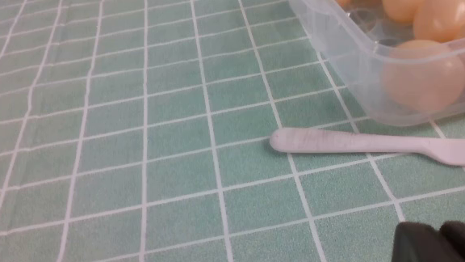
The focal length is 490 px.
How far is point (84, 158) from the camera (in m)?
0.34
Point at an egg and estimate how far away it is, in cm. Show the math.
Location: (429, 86)
Opposite edges: (411, 108), (438, 43)
Apparent span = sqrt((438 - 411)**2 + (108 - 43)**2) = 70 px
Actual span ~ 4.4 cm
Depth = focal length * actual span / apparent span = 490 * 4.4 / 70 = 30.8 cm
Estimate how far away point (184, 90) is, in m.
0.38
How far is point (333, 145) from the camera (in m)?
0.31
